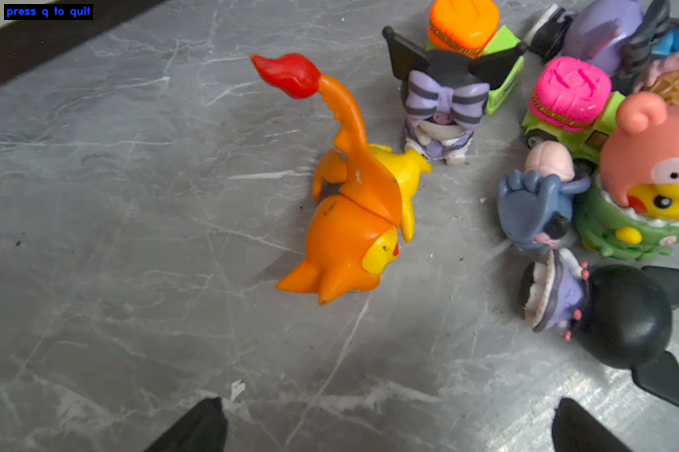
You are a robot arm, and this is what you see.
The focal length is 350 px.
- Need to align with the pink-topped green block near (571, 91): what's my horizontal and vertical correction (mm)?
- Right 79 millimeters, up 66 millimeters.
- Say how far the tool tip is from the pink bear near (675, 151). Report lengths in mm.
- 121 millimeters.
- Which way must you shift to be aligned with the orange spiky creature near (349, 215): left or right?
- Left.
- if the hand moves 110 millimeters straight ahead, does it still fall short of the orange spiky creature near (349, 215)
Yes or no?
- No.
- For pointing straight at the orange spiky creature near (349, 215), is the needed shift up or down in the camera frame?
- Up.
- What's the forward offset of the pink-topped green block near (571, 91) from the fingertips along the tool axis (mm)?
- 92 millimeters.
